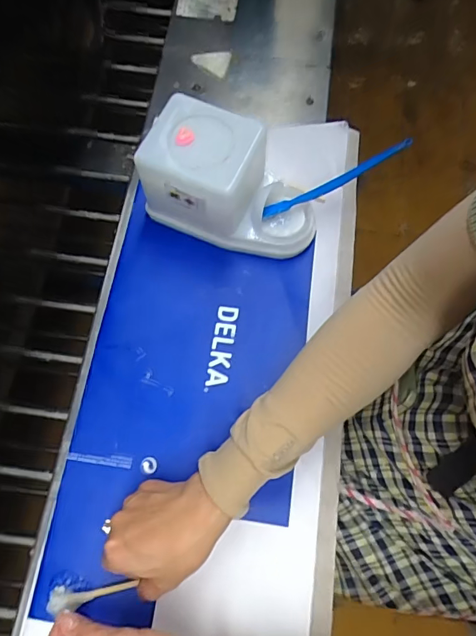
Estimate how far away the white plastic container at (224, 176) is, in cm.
47.6
